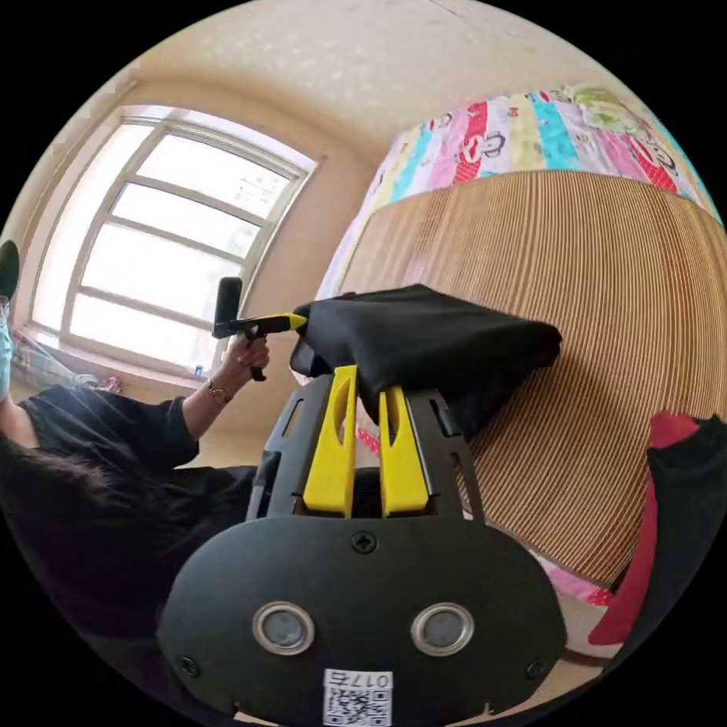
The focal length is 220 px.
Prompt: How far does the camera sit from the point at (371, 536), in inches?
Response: 1.7 in.

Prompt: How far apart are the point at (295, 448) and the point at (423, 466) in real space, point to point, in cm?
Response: 4.7 cm.

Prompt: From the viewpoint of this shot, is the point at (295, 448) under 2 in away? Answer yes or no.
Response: No.

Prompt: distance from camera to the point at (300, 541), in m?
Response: 0.041 m.

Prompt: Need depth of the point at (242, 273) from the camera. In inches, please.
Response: 49.0 in.

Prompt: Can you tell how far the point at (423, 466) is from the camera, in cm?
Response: 6.8 cm.

